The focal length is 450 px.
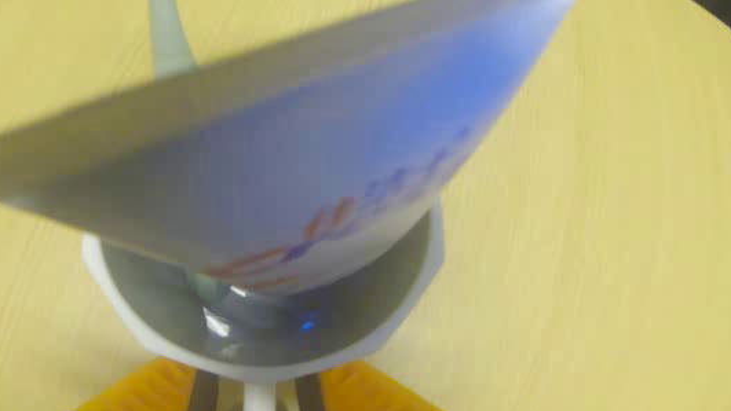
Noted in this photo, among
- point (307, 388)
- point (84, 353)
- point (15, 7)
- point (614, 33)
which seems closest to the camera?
point (307, 388)

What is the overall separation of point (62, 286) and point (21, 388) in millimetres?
65

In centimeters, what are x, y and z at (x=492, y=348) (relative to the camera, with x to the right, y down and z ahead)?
(6.3, 7.6, 19.5)

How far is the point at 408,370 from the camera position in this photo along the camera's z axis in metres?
0.185

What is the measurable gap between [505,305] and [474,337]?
0.073 feet

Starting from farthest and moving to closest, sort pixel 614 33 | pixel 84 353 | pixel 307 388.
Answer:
pixel 614 33 > pixel 84 353 > pixel 307 388

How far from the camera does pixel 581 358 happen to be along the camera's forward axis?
203 millimetres

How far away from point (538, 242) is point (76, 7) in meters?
0.289

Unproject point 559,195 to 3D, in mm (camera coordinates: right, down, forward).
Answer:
(103, -3, 219)

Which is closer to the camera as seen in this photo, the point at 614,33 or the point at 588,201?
the point at 588,201

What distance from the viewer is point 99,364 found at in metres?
0.157

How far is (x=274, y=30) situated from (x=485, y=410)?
23.9 cm

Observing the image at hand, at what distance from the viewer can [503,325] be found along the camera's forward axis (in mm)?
198

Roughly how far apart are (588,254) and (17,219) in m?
0.286

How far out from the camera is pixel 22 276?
6.12 inches

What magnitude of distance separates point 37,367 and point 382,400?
15.7 centimetres

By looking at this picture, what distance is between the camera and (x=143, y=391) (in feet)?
0.326

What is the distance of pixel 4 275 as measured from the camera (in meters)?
0.153

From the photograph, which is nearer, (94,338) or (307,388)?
(307,388)

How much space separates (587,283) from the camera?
21.2 cm

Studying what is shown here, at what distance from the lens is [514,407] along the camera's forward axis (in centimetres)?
19.1

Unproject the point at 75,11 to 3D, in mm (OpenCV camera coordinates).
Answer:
(-158, -123, 186)

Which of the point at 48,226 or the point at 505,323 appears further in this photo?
the point at 505,323
